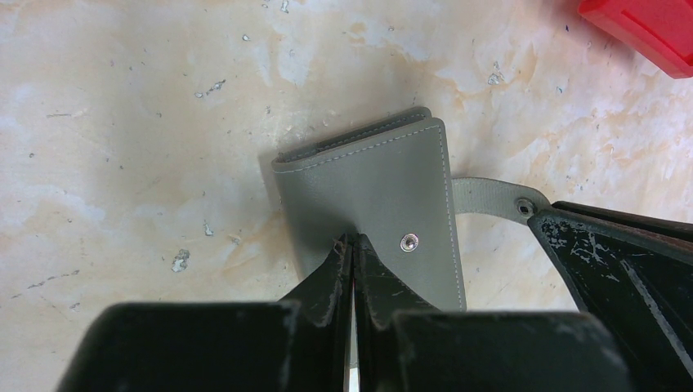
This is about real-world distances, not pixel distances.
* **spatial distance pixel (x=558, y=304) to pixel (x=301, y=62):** 0.260m
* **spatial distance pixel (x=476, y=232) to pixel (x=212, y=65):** 0.163m
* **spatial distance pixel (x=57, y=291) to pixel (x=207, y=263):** 0.047m
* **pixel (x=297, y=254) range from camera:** 0.147m
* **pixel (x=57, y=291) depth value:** 0.116m
